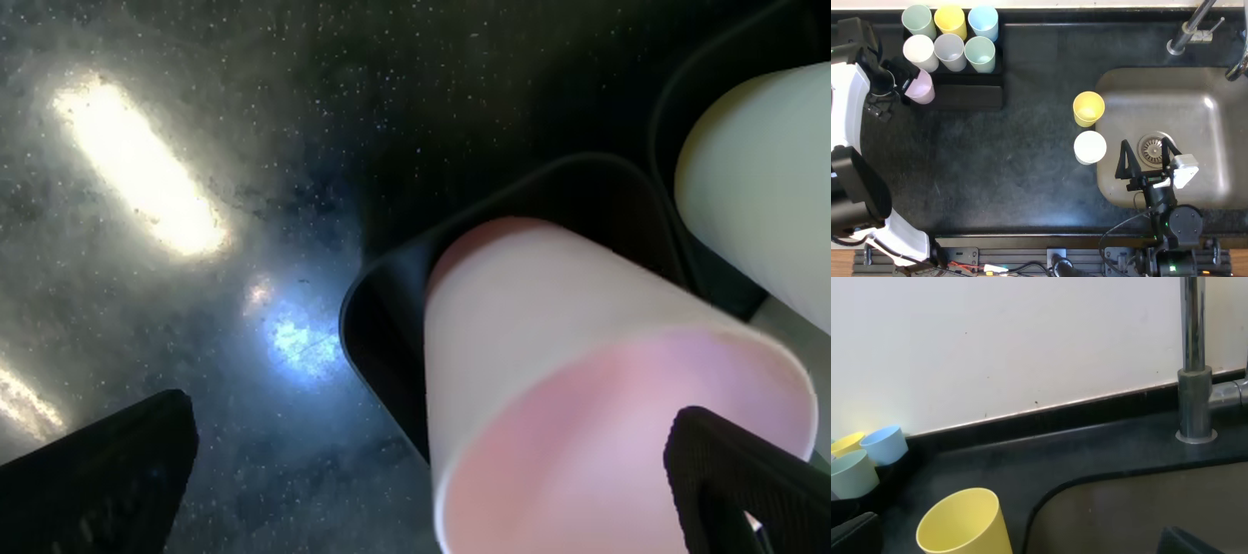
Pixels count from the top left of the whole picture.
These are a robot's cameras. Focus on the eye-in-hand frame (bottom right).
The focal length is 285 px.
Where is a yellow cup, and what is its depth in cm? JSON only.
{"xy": [964, 531], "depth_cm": 28.4}
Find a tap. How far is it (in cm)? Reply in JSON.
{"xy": [1194, 372], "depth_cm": 34.9}
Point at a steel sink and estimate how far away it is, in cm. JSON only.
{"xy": [1134, 511], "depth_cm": 34.9}
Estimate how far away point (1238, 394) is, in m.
0.349
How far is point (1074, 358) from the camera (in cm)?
46.1
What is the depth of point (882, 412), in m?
0.572
